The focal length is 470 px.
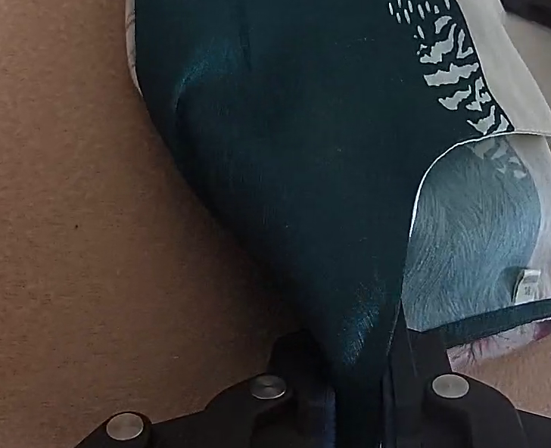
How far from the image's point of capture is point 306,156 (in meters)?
0.117

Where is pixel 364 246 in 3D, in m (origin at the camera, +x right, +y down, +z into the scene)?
(0.021, 0.005, 0.111)

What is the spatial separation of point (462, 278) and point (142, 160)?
0.312 ft

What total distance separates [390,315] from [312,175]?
0.040 m

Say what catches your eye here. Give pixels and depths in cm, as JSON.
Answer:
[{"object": "dark teal small garment", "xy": [276, 96], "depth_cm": 12.1}]

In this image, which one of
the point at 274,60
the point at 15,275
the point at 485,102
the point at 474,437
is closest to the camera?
the point at 474,437

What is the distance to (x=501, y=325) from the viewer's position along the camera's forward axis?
13.2 centimetres

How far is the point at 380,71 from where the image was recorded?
0.459 feet

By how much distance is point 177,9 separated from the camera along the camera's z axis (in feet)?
0.379

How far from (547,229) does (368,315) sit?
9.4 centimetres

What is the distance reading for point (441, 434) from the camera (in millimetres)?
70

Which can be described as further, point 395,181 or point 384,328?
point 395,181

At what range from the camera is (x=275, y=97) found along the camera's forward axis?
121 mm

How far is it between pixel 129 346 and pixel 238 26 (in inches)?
3.49

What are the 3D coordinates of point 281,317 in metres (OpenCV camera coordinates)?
(0.001, 0.025, 0.125)

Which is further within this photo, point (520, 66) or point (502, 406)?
point (520, 66)

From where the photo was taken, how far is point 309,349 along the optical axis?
0.320 feet

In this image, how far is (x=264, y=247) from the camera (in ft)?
0.353
